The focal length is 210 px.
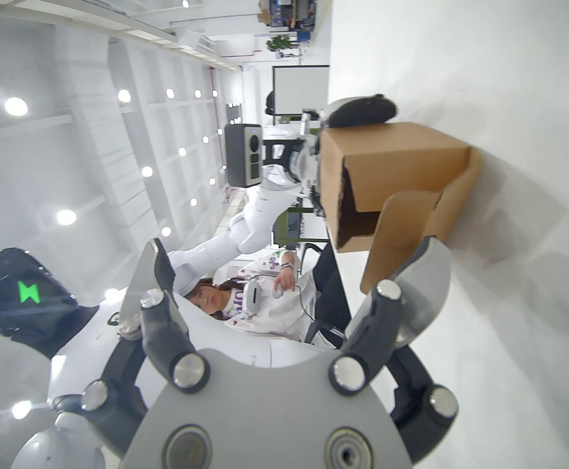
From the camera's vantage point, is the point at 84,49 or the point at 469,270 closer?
the point at 469,270

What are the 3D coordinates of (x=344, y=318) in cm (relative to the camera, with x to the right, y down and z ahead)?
(24.5, 39.2, 82.1)

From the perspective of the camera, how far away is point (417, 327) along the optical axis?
73 millimetres

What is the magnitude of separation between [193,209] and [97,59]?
3523 mm

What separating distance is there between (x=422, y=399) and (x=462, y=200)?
123 mm

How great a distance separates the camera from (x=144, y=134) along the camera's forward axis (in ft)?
13.96

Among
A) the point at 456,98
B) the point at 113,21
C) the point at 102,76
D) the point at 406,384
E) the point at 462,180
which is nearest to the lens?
the point at 406,384

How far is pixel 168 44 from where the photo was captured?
4048 mm

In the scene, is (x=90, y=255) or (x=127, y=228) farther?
(x=127, y=228)

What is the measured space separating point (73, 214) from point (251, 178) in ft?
14.59

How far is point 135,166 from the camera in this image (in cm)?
426.9

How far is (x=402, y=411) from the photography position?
0.218 ft

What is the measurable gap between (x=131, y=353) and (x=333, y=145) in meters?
0.17

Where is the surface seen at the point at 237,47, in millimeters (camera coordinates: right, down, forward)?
(-1123, -4250, 5080)

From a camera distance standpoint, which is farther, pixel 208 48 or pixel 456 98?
pixel 208 48

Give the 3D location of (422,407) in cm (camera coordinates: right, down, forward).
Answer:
(4.5, 6.0, 6.1)

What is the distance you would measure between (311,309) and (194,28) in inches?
221.05

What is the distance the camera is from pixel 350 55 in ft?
1.25

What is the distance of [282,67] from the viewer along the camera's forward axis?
56.34 inches

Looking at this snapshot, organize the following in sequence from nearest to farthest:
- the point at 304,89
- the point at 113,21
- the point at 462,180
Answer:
1. the point at 462,180
2. the point at 304,89
3. the point at 113,21

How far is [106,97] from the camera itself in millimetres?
3596

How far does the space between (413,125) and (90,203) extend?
4817mm

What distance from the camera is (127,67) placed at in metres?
3.76
